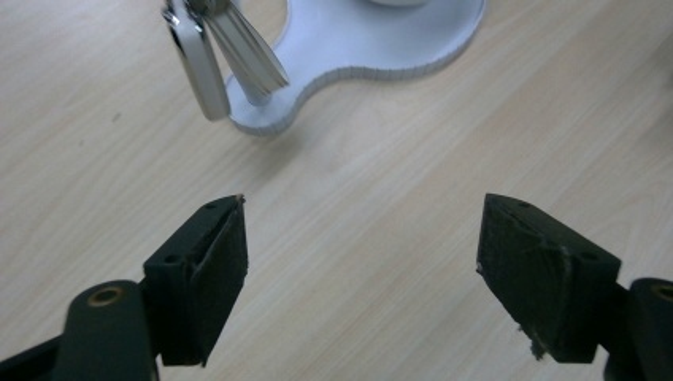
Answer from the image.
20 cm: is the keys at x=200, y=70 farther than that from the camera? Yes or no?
no
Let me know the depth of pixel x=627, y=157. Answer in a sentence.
The estimated depth of pixel x=627, y=157 from the camera is 26.4 cm.
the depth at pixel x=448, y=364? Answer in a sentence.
The depth at pixel x=448, y=364 is 23.3 cm.
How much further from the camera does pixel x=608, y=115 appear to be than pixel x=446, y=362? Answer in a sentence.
The extra depth of pixel x=608, y=115 over pixel x=446, y=362 is 3.9 cm.
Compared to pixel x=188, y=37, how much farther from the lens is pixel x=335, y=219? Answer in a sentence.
Subtracting the depth of pixel x=188, y=37 from that of pixel x=335, y=219 gives 10.6 cm.
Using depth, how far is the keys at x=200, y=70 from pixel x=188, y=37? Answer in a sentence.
Taking depth into account, the keys at x=200, y=70 and pixel x=188, y=37 are 1.7 cm apart.
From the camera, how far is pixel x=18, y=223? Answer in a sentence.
Pixel x=18, y=223 sits 26.0 cm from the camera.
